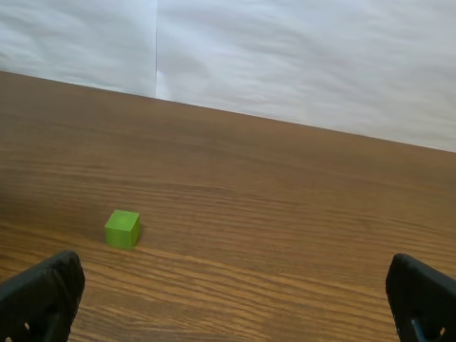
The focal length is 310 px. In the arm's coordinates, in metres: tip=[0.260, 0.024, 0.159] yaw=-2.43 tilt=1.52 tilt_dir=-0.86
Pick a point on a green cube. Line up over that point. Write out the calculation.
Green cube: at (122, 229)
Spot straight below the gripper: below the image
Gap right in the image ≈ -0.095 m
Gap up in the image ≈ 0.159 m
Image right, in the arm's axes = (cos(yaw), sin(yaw)) = (cos(-2.43), sin(-2.43)) = (-0.757, -0.653)
Image up, in the arm's axes = (-sin(yaw), cos(yaw)) = (0.653, -0.757)
Move = gap right * image right + gap up * image up = -0.095 * (-0.757, -0.653) + 0.159 * (0.653, -0.757) = (0.176, -0.058) m
New position = tip + move = (0.260, 0.024) + (0.176, -0.058) = (0.436, -0.034) m
Distance to move = sqrt(0.176^2 + (-0.058)^2) = 0.185 m
Lined up already (within 0.02 m)? 0.185 >= 0.02, so no
